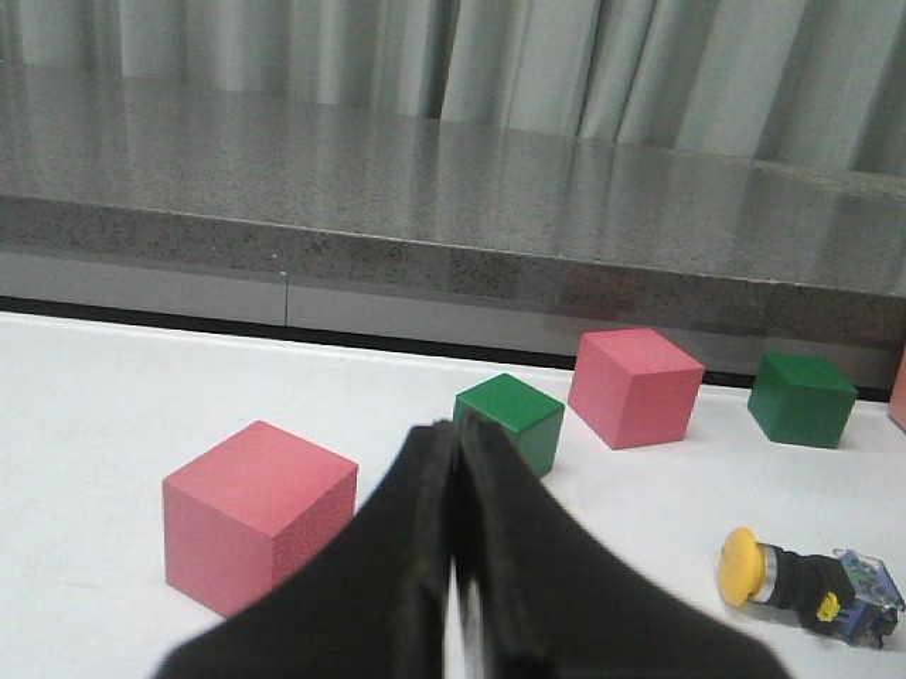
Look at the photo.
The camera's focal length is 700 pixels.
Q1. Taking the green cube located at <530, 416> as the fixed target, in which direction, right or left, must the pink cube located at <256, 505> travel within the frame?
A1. right

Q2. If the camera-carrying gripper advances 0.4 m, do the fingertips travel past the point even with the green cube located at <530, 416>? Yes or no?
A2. yes

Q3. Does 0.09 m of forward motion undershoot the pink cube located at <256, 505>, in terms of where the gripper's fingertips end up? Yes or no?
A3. yes

